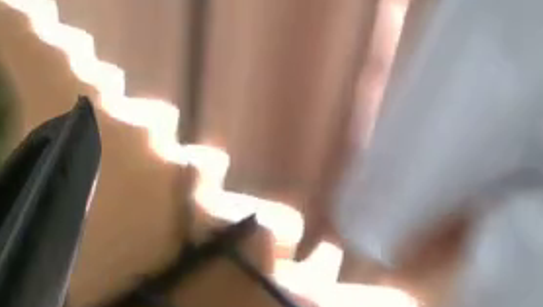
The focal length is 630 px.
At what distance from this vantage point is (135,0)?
104.7 centimetres

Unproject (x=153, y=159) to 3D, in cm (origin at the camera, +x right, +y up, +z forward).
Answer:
(-22.6, -1.2, 122.1)

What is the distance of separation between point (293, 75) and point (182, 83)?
0.26 metres

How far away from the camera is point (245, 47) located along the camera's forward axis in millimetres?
936

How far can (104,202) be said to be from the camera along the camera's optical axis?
1.17 m

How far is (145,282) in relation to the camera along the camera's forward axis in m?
1.04

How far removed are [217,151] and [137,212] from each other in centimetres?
18.0

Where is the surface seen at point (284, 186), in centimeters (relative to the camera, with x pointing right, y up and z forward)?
(2.1, -5.4, 103.0)

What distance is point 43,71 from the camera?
1.32 m

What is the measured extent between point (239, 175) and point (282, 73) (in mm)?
273

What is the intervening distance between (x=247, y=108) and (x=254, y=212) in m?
0.20

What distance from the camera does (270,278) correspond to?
105.0cm

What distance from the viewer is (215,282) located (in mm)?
1047

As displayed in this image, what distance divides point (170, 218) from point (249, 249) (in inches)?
6.11

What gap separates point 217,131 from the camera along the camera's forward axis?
111.7 centimetres

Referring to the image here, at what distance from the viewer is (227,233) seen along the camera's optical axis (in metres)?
1.11

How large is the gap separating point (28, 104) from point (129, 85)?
12.30 inches

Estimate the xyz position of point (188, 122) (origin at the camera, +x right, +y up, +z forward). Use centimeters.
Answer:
(-14.5, 5.4, 112.1)
